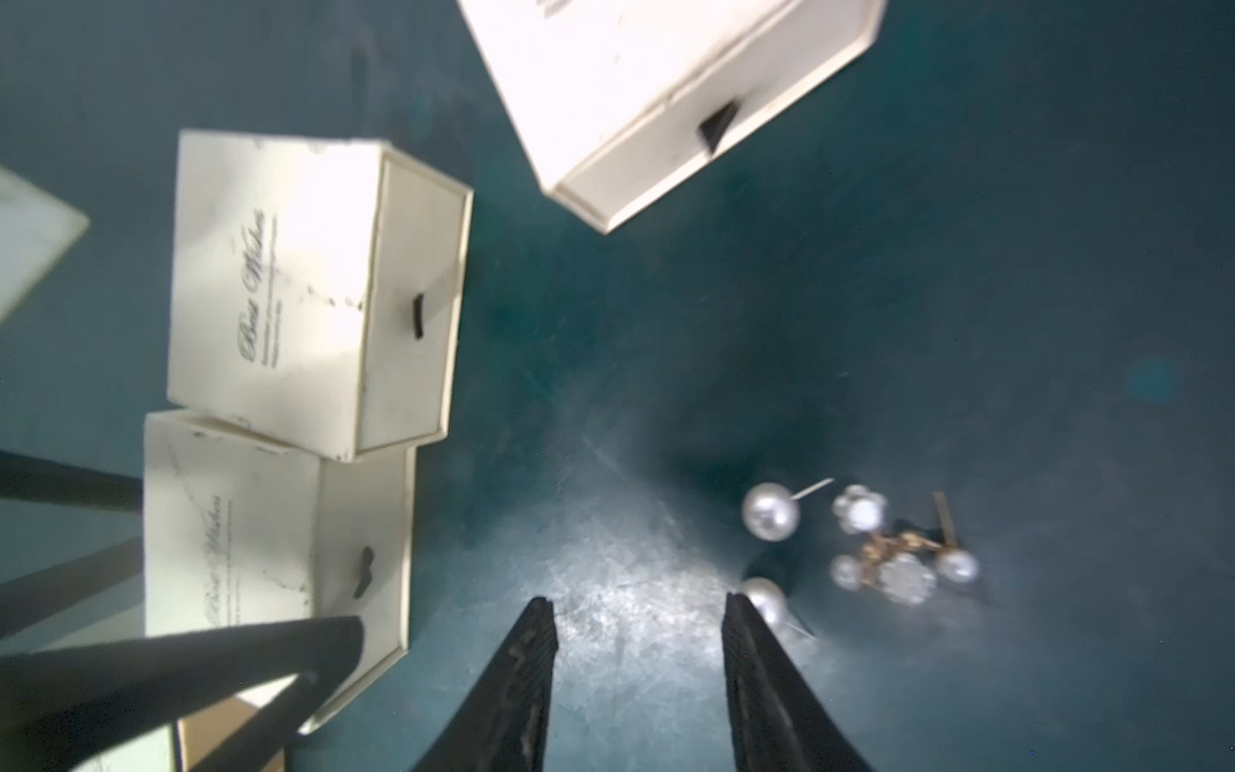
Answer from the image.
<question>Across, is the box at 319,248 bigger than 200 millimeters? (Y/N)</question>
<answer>N</answer>
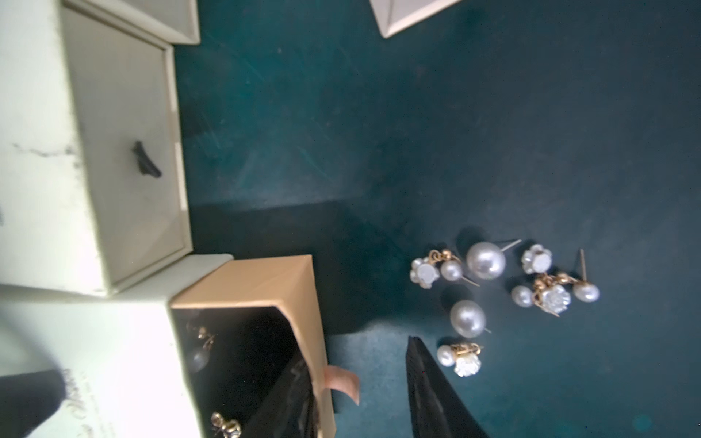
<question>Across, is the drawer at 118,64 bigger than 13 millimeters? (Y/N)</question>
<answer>Y</answer>
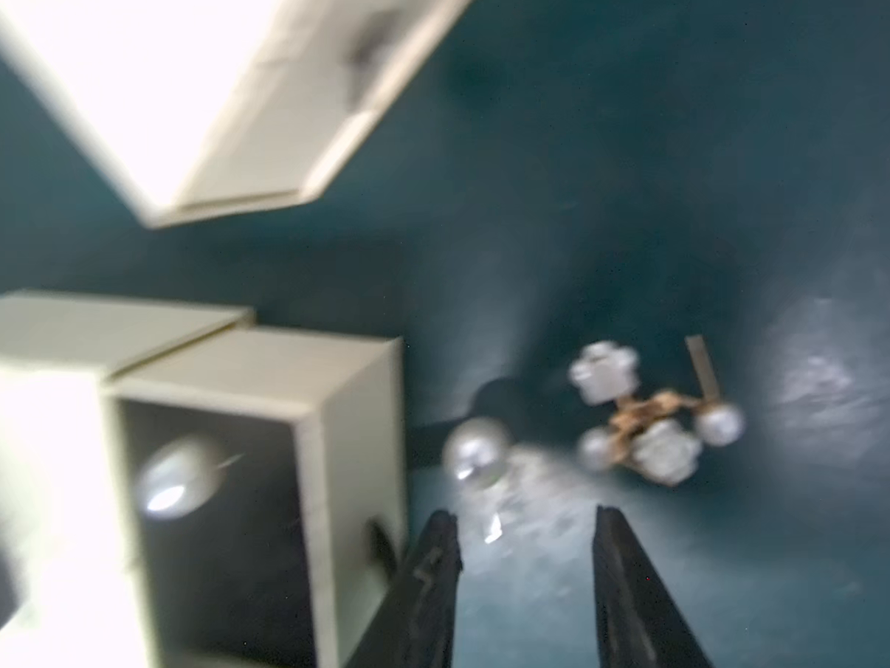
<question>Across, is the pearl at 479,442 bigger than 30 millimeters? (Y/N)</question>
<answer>N</answer>
